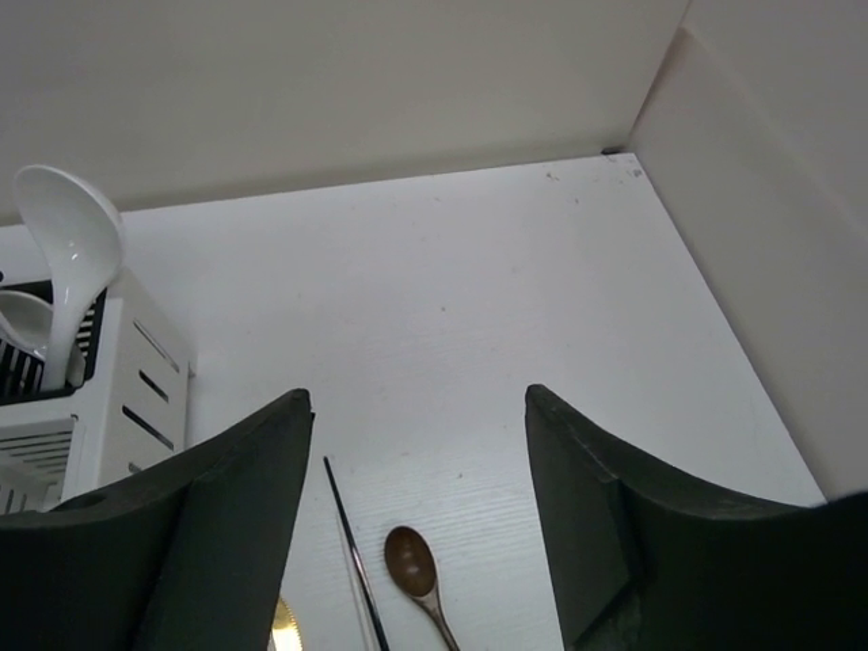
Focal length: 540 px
Input: am i left of the white spoon at (x=71, y=217)
A. Yes
B. No
Output: B. No
Input: Is the brown spoon at (x=411, y=566) to the gripper's left or to its right?
A. left
B. right
Output: A. left
Input: Is the gripper going to be short of the white spoon at (x=71, y=217) even after moving 40 centimeters in the direction it points?
A. No
B. Yes
Output: A. No
